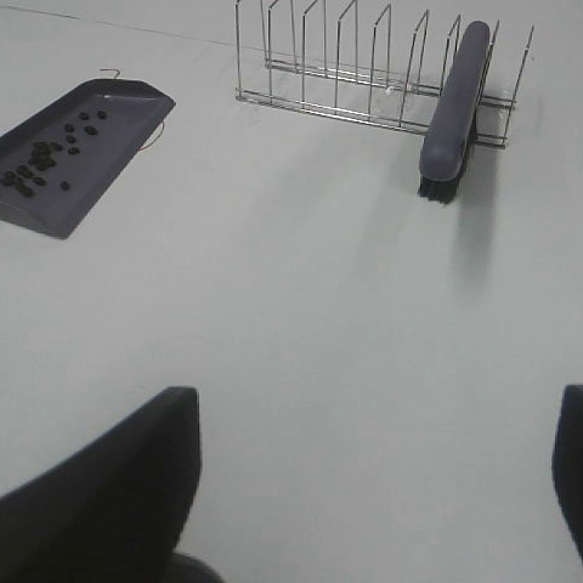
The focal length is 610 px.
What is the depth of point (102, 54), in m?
0.71
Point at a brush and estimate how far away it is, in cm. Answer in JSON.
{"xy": [457, 102], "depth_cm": 47.4}
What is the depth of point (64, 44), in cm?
71.8
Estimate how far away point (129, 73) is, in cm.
68.4
